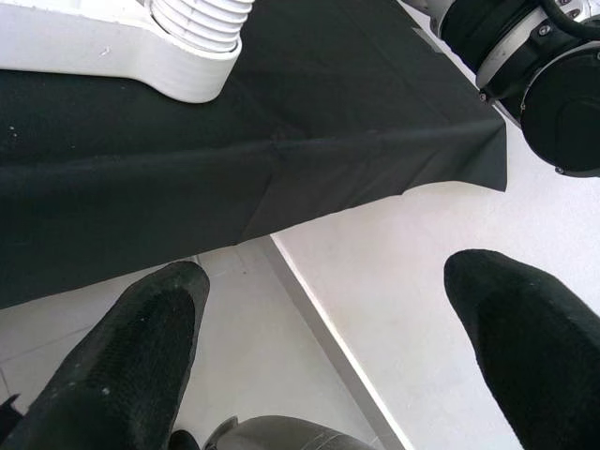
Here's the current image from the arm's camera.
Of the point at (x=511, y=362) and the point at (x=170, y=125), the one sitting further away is the point at (x=170, y=125).
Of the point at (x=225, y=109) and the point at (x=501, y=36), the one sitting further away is the point at (x=225, y=109).
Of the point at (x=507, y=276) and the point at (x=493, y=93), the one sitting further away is the point at (x=493, y=93).
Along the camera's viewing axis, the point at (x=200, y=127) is 9 inches out.
